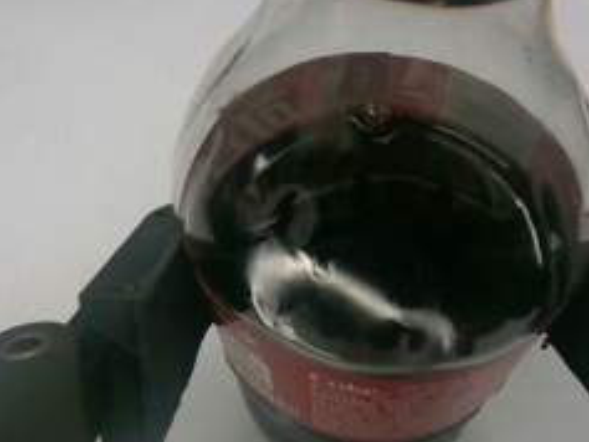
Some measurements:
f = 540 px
Check which of the spot at pixel (93, 172) and the spot at pixel (267, 259) is farther from the camera. Answer: the spot at pixel (93, 172)
the depth at the spot at pixel (505, 184) in cm? A rough figure will do. Spell it out. Answer: six centimetres
How far from the camera would you say the spot at pixel (391, 167) is in cm? A rough figure will do. Spell it out. Answer: six centimetres
Which of the spot at pixel (108, 13) or the spot at pixel (339, 192) is the shorter distance from the camera? Answer: the spot at pixel (339, 192)
How far does the spot at pixel (58, 21) lie from the point of view of this shot in cm? A rough figure will do. Spell it out. Answer: twenty-seven centimetres
